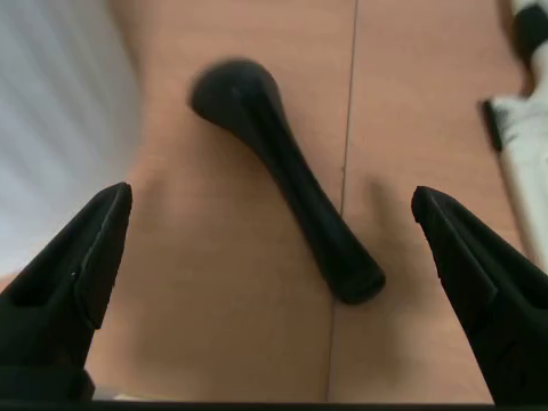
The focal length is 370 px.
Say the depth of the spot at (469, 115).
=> Estimated at 8 in.
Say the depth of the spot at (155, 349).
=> Estimated at 6 in.
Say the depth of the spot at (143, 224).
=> Estimated at 7 in.
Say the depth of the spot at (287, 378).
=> Estimated at 6 in.
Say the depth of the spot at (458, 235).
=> Estimated at 4 in.
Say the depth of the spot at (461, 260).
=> Estimated at 4 in.
